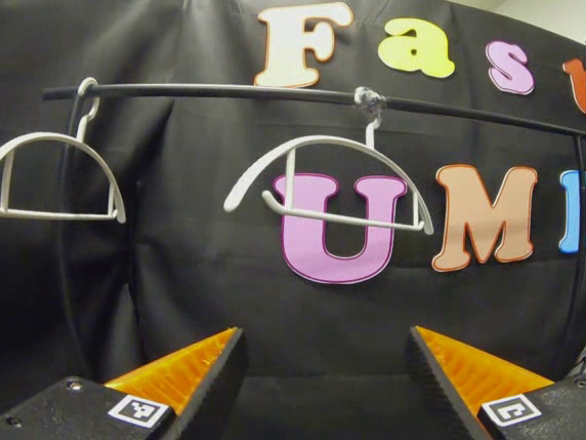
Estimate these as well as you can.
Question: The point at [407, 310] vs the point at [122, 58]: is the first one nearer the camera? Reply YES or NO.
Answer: NO

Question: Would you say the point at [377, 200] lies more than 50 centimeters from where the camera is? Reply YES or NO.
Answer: YES

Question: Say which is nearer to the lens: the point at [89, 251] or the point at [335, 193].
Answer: The point at [89, 251] is in front.

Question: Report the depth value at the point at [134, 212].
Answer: Around 67.3 centimeters.

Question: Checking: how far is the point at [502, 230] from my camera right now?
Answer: Depth: 69.6 centimeters.

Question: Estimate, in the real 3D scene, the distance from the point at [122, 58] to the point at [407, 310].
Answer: I'd say 90.1 centimeters.

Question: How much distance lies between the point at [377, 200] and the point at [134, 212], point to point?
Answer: That's roughly 54.6 centimeters.

